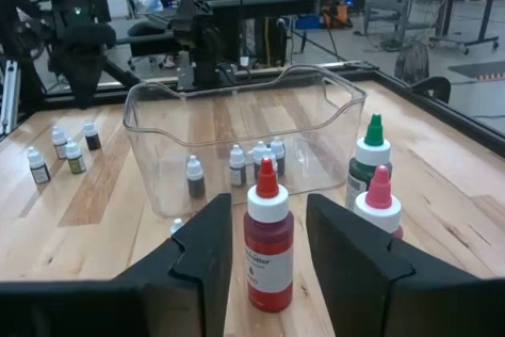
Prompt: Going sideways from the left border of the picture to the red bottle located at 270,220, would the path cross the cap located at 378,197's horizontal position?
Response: No.

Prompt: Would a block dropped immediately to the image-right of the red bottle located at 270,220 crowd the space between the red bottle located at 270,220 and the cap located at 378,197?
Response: Yes.

